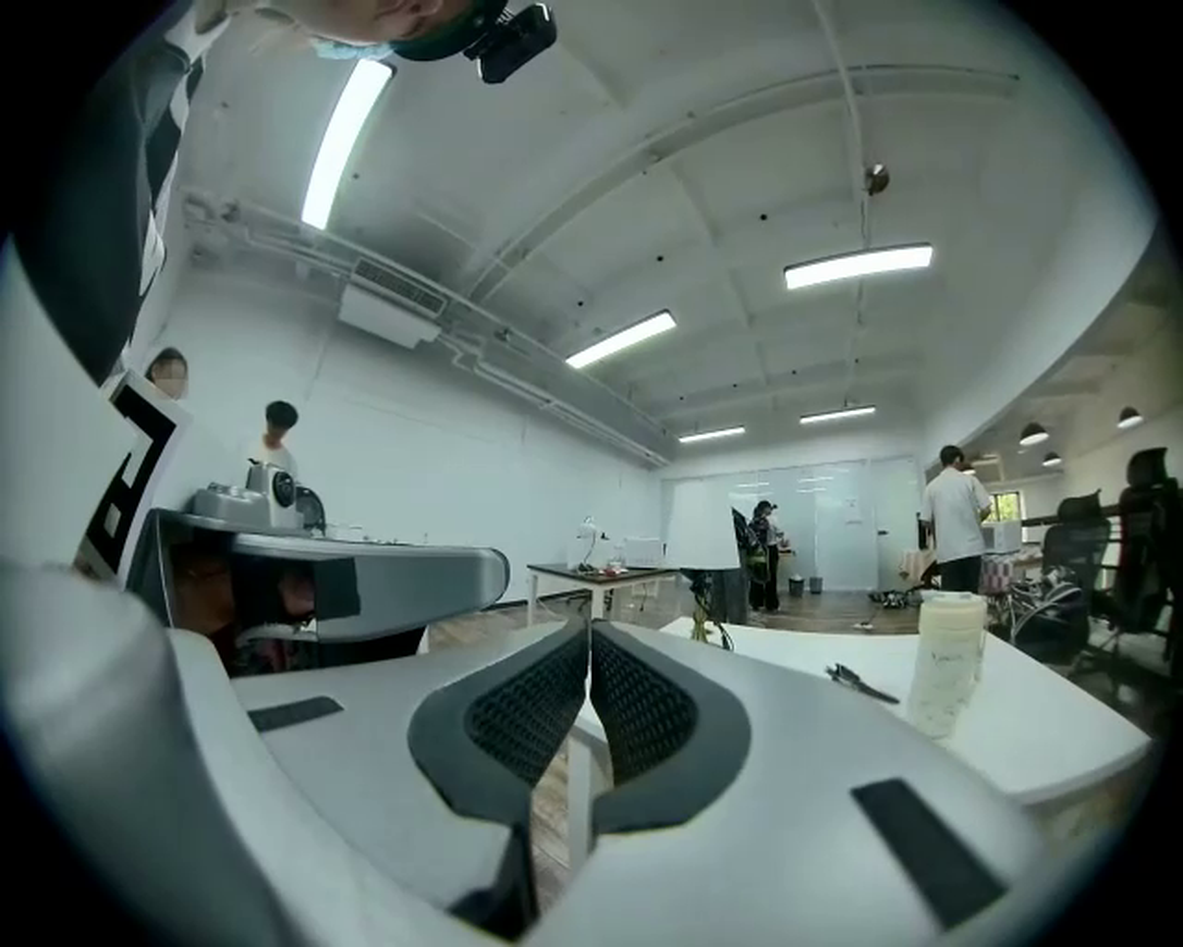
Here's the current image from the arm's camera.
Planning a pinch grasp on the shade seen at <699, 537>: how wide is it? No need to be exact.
0.12 meters
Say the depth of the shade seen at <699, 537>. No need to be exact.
0.48 meters
